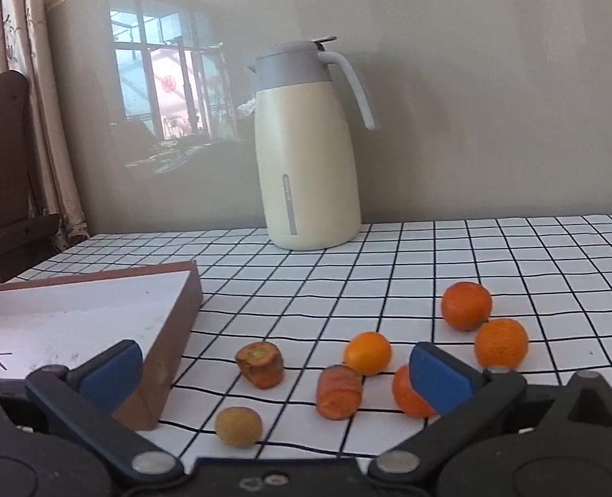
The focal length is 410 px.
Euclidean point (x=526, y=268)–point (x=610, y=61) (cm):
37
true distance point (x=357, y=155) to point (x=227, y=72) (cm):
26
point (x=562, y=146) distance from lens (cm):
52
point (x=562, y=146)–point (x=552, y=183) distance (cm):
6
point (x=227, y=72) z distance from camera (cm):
64
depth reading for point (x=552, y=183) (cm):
54
